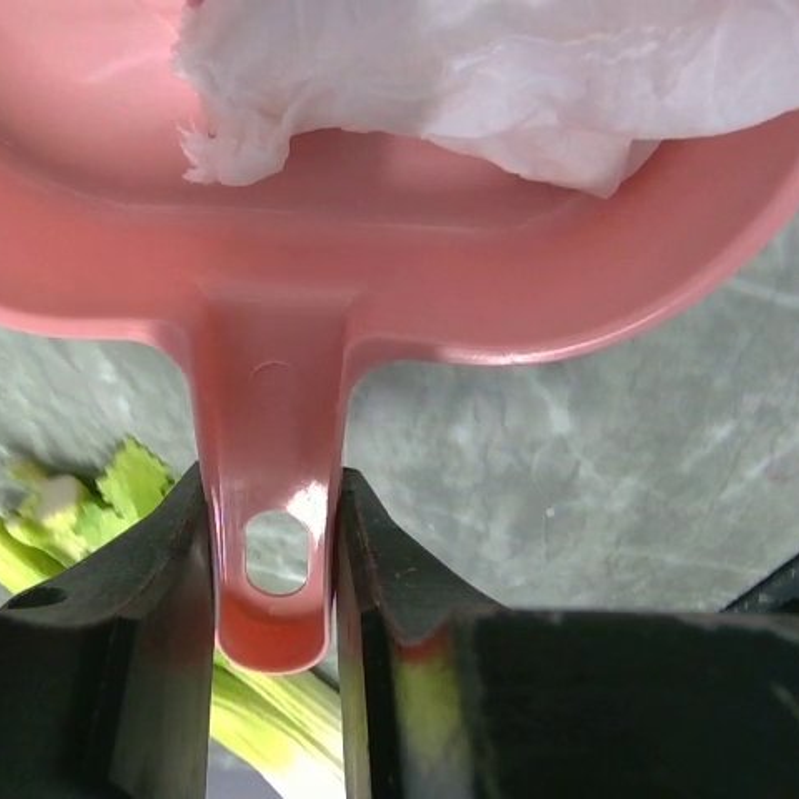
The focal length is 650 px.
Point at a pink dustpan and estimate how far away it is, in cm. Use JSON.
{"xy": [32, 200], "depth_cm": 11.6}
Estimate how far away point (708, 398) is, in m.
0.15
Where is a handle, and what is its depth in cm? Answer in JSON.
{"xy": [268, 358], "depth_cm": 11.0}
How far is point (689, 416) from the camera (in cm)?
15.7
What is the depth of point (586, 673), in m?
0.03
